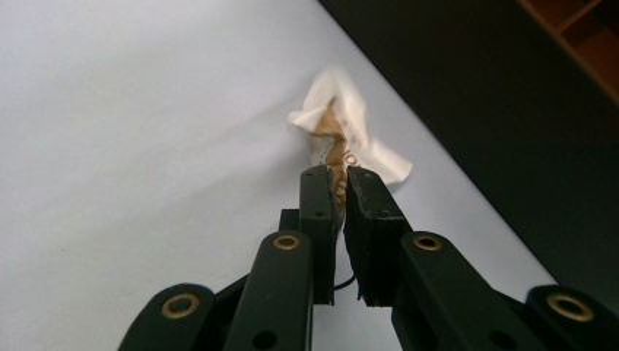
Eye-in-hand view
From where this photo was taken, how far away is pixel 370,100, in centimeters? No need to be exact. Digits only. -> 14
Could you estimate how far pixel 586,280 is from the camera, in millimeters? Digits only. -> 117
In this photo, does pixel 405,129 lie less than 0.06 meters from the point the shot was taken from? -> no
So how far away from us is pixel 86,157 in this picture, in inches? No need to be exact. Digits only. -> 5
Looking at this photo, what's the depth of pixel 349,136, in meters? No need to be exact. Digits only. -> 0.11
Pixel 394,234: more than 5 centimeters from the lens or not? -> yes
